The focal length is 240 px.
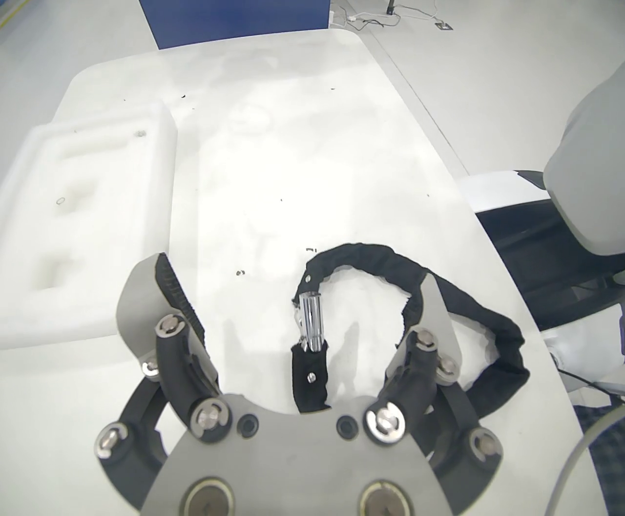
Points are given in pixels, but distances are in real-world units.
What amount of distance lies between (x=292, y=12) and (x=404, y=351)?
697 mm

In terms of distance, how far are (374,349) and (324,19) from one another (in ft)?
2.246

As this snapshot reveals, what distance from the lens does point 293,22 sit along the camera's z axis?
0.490 metres

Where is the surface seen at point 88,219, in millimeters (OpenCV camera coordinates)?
(-230, -47, 244)

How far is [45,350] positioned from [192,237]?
0.592 feet

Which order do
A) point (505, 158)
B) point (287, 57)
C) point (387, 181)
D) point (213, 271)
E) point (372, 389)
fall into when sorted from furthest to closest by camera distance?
1. point (505, 158)
2. point (287, 57)
3. point (387, 181)
4. point (213, 271)
5. point (372, 389)

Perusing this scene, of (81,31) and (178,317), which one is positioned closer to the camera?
(178,317)

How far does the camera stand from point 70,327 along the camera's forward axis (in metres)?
0.190

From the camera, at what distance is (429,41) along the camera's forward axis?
5.363ft

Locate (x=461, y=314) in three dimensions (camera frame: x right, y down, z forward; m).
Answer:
(0.150, 0.049, 0.211)

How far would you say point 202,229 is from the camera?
0.274 meters

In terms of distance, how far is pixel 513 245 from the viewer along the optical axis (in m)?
0.576

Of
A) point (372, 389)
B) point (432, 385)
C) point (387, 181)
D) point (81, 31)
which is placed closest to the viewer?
point (432, 385)

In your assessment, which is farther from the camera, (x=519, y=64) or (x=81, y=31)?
(x=81, y=31)

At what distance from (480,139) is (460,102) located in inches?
12.57

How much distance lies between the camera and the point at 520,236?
1.881ft

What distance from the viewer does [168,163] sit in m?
0.301

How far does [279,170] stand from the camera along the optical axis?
31.1 centimetres

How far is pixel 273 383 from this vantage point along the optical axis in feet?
0.662

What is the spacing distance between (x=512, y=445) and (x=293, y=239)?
0.896ft

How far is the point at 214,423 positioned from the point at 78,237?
28.3 centimetres

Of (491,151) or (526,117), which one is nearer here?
(491,151)

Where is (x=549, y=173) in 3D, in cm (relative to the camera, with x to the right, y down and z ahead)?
(33.1, -11.7, 28.4)
